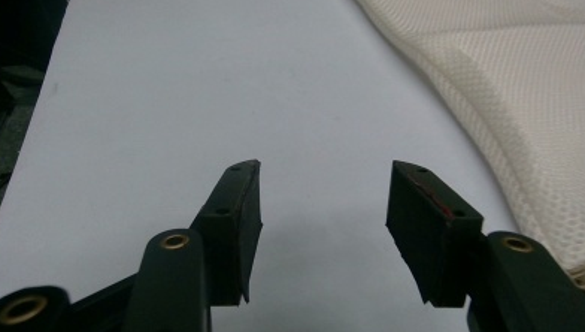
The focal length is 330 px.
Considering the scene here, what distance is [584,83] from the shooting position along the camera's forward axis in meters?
0.219

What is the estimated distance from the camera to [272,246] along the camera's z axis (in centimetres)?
15.1

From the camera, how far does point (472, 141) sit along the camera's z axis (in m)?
0.197

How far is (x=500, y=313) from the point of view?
62 millimetres

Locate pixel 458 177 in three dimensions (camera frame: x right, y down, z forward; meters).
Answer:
(0.093, 0.006, 0.179)

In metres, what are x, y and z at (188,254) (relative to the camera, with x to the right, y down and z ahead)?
(-0.021, 0.018, 0.065)

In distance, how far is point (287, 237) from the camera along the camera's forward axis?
0.506 feet

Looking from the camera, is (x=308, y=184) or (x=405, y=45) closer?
(x=308, y=184)

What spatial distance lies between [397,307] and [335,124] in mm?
108

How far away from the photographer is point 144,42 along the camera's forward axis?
0.810 feet

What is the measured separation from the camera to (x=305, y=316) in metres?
0.133

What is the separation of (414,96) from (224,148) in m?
0.131

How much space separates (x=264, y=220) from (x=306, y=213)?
2.1 cm

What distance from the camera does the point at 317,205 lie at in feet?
0.541

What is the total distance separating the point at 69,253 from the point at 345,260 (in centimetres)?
12.6

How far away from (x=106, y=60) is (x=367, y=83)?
0.614 ft

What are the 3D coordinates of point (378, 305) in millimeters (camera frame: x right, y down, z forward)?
(36, 59, 136)

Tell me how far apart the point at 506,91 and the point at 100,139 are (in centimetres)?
25.3

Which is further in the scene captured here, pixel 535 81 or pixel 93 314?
pixel 535 81

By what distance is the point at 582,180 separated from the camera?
178mm

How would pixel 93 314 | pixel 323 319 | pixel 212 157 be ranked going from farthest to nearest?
pixel 212 157 → pixel 323 319 → pixel 93 314

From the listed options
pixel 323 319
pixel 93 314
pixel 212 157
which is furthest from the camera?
pixel 212 157

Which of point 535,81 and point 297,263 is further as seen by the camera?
point 535,81
